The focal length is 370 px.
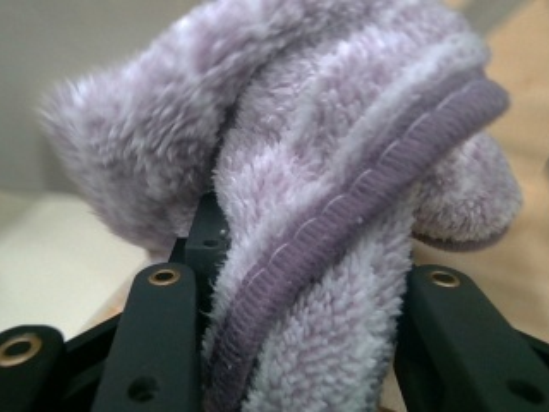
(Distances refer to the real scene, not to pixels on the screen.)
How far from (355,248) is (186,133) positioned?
0.04 m

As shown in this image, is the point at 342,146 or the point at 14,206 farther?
the point at 14,206

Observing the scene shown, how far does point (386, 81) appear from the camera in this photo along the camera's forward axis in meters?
0.07

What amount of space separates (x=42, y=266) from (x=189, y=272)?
139mm

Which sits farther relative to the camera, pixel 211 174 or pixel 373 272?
pixel 211 174

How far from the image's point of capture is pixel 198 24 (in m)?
0.08

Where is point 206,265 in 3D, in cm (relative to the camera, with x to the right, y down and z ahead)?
(-1.5, 1.3, 8.0)

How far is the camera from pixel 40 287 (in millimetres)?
167

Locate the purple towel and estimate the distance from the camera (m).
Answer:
(335, 198), 0.067 m

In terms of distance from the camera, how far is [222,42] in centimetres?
7.7

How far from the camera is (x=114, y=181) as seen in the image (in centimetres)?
9.0

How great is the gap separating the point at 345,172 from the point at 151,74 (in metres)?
0.05

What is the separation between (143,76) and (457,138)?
0.211 feet

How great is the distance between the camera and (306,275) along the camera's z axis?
0.222 feet

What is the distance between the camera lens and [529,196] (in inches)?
6.56

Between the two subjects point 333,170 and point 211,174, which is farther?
point 211,174

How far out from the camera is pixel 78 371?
6.4 centimetres

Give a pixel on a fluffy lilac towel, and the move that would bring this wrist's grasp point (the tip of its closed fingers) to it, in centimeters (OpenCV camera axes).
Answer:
(318, 172), offset (0.6, -1.3, -4.2)

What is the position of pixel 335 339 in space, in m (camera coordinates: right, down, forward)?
(0.011, 0.024, 0.067)
